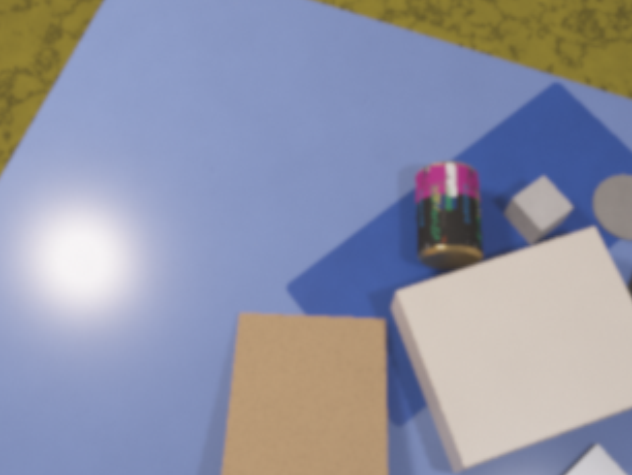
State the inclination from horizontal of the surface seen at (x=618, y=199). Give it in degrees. 0
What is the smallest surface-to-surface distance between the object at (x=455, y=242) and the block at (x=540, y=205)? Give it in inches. 1.4
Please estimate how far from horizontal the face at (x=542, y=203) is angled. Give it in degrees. 0
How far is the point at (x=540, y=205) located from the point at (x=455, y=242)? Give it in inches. 4.8
